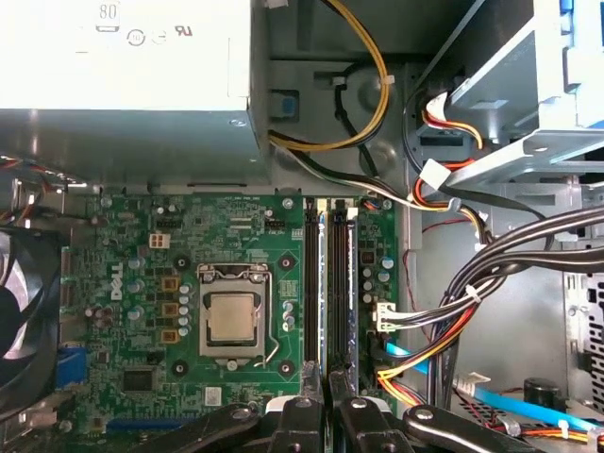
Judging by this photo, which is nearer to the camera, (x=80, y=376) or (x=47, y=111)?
(x=47, y=111)

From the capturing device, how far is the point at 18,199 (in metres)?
0.23

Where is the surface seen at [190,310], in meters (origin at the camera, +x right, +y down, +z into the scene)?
(-0.079, 0.056, 0.266)

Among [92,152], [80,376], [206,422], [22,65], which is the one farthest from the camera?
[80,376]

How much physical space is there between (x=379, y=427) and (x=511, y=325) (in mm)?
250

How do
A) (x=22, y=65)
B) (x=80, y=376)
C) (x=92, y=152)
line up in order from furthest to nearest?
1. (x=80, y=376)
2. (x=92, y=152)
3. (x=22, y=65)

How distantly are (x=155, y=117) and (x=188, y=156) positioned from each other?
0.06 metres

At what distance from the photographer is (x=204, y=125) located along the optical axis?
151mm

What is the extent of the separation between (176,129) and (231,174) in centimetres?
9.1

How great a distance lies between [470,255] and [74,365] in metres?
0.30

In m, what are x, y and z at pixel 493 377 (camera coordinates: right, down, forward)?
(0.152, 0.115, 0.292)

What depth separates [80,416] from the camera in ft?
0.86

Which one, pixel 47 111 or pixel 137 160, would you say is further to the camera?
pixel 137 160

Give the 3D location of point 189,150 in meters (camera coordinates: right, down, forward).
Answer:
(-0.056, -0.041, 0.188)

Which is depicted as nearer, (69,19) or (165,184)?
(69,19)

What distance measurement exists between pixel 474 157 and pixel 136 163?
0.19 m

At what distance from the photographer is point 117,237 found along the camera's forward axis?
0.27 meters

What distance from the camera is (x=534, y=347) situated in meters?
0.29

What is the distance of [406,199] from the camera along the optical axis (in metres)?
0.26

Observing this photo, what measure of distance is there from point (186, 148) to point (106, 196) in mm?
122

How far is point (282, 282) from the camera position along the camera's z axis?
0.890ft

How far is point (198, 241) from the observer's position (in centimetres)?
27.2

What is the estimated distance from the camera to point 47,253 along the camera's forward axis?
0.21m
